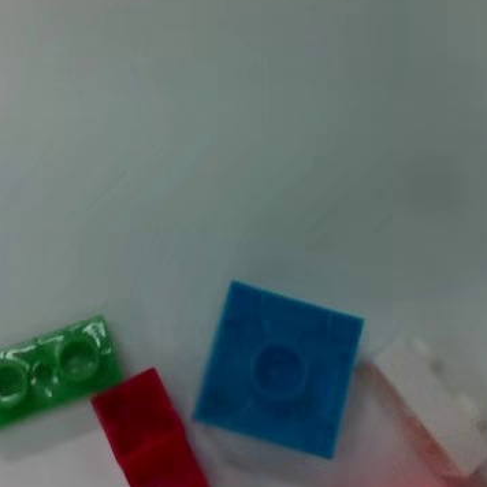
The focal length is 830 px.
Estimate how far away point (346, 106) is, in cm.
21.3
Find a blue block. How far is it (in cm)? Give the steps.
Position in the image: (279, 365)
Endpoints: (210, 350), (348, 390)
Span in the image = sqrt((348 - 210)^2 + (390 - 350)^2) = 144 px
Real span ≈ 3.2 cm
Depth = focal length * real span / span in the image = 830 * 3.2 / 144 = 18.4 cm
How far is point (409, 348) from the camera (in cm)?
19.1
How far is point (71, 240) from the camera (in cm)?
19.6
